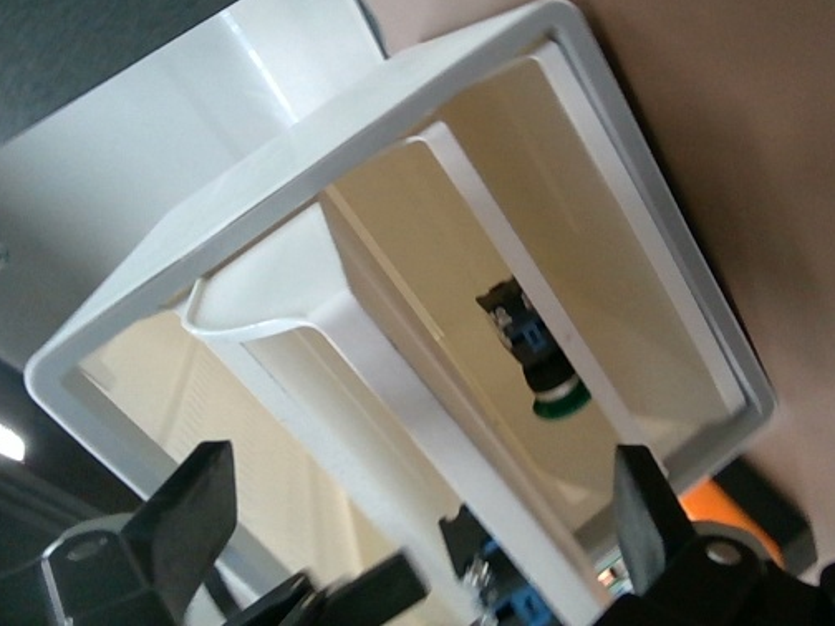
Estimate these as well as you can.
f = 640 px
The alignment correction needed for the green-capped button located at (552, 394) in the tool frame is 6 cm to the right and 4 cm down.
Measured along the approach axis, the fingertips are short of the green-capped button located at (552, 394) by 19 cm.
